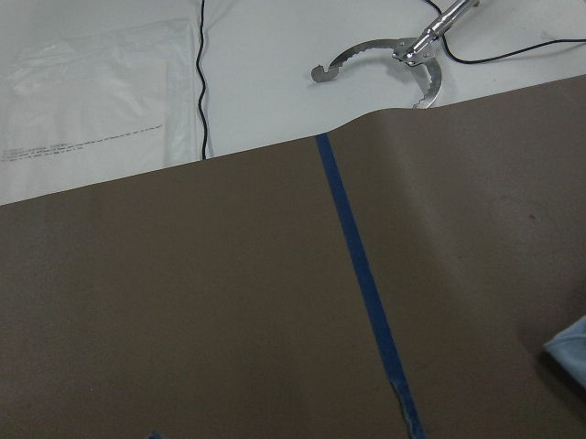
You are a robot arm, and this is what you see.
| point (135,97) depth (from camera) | 22.1 in |
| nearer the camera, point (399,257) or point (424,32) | point (399,257) |
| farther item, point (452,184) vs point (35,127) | point (35,127) |
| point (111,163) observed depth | 19.9 in |
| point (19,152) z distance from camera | 20.9 in |
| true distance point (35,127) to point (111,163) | 5.5 in |
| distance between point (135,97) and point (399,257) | 17.2 in |
